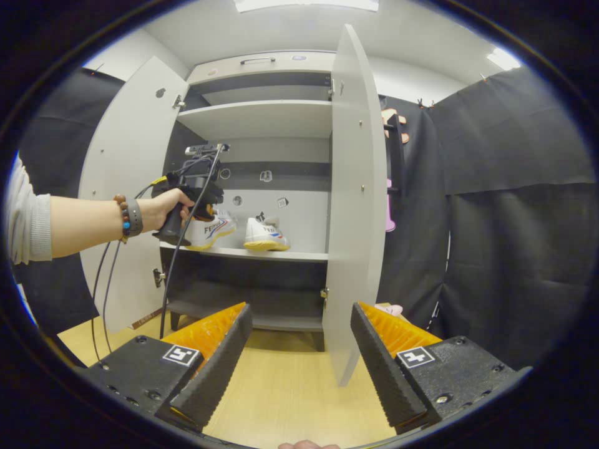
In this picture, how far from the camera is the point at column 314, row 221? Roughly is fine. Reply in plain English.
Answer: About 0.71m from the camera.
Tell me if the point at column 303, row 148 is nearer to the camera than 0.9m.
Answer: yes
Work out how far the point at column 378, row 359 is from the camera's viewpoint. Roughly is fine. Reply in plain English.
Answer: About 0.07m from the camera.
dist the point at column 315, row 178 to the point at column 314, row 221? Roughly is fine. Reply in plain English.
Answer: Around 0.18m, point to point.
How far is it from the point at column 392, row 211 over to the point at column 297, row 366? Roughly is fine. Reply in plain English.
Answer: roughly 0.93m
